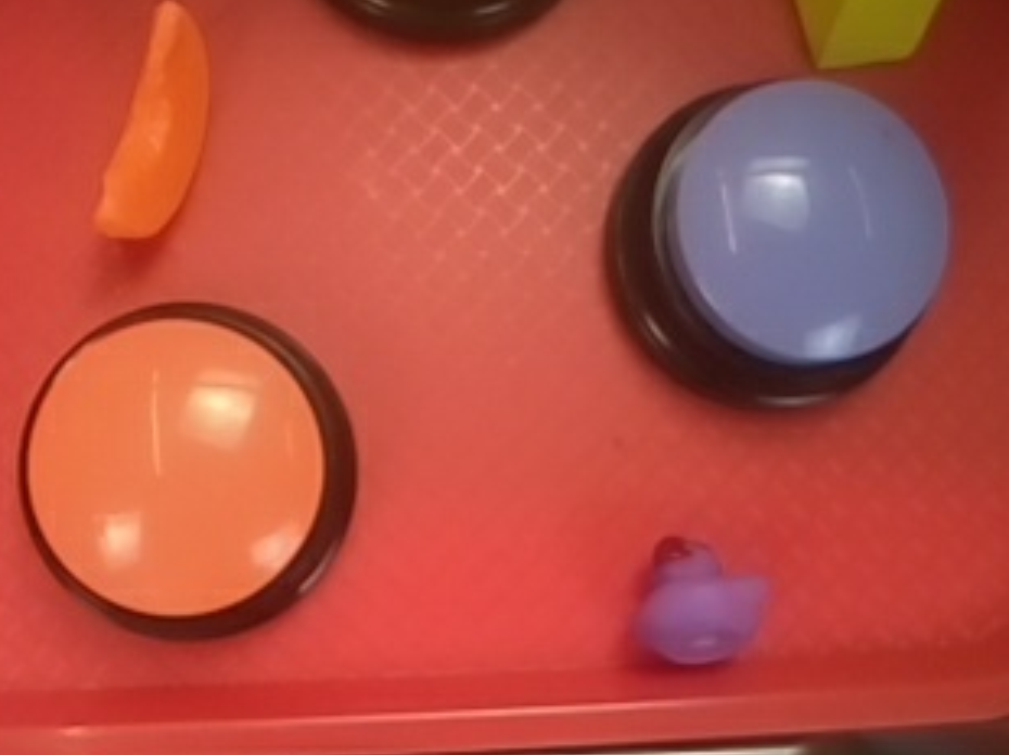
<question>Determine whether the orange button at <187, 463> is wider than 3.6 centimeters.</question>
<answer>yes</answer>
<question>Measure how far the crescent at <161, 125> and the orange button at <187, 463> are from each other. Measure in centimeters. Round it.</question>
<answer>9 centimeters</answer>
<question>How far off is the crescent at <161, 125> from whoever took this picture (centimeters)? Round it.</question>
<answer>27 centimeters</answer>
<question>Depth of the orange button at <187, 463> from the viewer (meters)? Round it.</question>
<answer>0.26 meters</answer>
